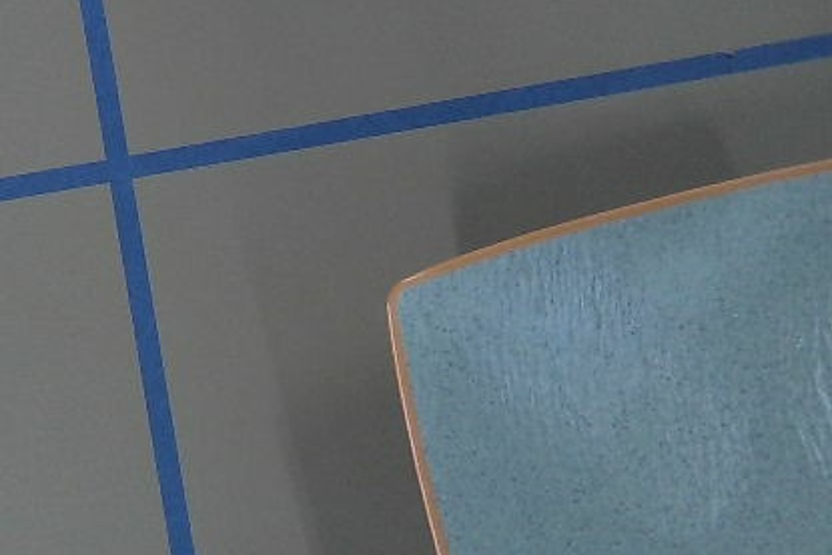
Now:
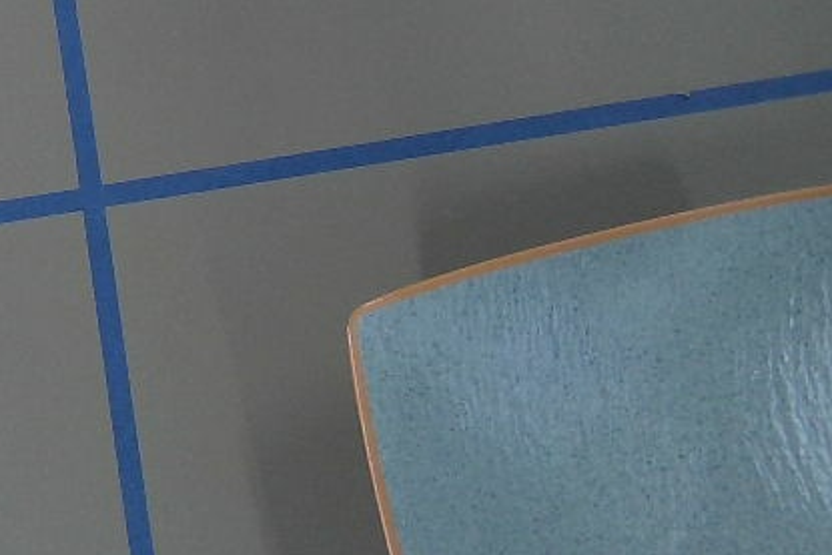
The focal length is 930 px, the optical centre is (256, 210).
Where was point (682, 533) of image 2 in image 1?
[724, 503]
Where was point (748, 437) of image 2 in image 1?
[792, 406]
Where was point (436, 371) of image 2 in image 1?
[476, 345]
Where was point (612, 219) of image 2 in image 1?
[652, 183]
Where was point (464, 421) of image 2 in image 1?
[504, 394]
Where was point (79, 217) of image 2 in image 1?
[106, 189]
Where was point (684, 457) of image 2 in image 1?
[727, 427]
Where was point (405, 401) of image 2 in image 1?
[446, 376]
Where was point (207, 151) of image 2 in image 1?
[235, 119]
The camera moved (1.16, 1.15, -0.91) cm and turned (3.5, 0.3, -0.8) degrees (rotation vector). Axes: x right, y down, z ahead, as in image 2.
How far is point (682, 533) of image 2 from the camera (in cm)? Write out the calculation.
In image 1: (724, 503)
Lens distortion: small
With the camera's turn undone = (724, 503) rotated by (-3.5, -0.3, 0.8) degrees = (723, 573)
Disparity in x = 723 - 682 = 41 px
Pixels from centre = 723 - 256 = 467 px
Depth = (focal length * move right - pixels from centre * move ahead) / disparity = (930 * 1.16 - 467 * (-0.91)) / 41 = (1078.8 - (-424.97)) / 41 = 1503.77 / 41 = 36.7 cm
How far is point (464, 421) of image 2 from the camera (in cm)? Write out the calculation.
In image 1: (504, 394)
Lens distortion: small
With the camera's turn undone = (504, 394) rotated by (-3.5, -0.3, 0.8) degrees = (499, 457)
Disparity in y = 457 - 421 = 36 px
Pixels from centre = 457 - 210 = 247 px
Depth = (focal length * move down - pixels from centre * move ahead) / disparity = (930 * 1.15 - 247 * (-0.91)) / 36 = (1069.5 - (-224.77)) / 36 = 1294.27 / 36 = 36.0 cm
